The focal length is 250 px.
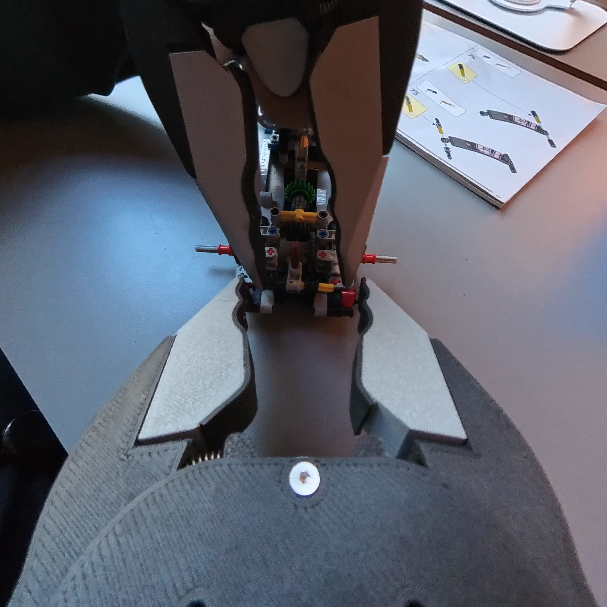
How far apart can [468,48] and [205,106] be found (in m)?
0.380

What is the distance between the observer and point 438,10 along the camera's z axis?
345 mm

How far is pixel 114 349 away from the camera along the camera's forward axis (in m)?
0.158

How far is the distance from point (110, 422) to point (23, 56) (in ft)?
0.958

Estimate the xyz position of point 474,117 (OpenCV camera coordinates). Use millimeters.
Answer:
(171, -187, 255)

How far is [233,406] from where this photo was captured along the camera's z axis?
0.068 m

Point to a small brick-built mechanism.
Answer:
[298,236]

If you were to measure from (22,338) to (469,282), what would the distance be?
0.982 ft

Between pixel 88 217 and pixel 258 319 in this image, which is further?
pixel 88 217

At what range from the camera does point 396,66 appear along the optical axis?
0.287ft

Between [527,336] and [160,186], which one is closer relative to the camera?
[527,336]

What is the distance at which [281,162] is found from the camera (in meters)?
0.193

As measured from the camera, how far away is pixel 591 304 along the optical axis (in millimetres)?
183

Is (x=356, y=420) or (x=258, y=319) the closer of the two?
(x=356, y=420)

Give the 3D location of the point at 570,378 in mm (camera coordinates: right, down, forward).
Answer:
(169, 48, 162)

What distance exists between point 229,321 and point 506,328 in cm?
18.3

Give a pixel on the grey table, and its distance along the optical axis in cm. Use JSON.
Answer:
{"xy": [98, 230], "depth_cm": 19.1}

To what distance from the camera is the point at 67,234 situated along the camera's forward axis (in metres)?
0.188

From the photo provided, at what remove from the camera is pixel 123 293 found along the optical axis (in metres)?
0.172

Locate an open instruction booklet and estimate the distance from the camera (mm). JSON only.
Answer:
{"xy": [493, 114], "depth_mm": 257}
